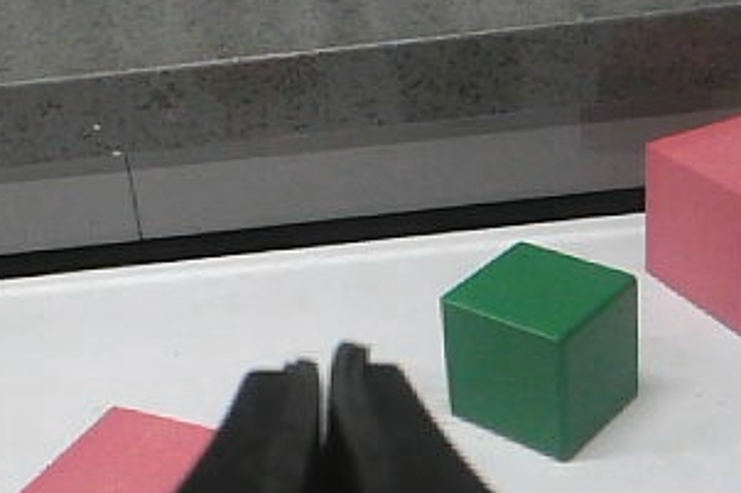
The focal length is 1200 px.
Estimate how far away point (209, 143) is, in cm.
53.9
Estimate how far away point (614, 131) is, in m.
0.548
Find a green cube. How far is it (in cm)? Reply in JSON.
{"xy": [541, 324], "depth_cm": 39.1}
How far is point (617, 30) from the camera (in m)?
0.515
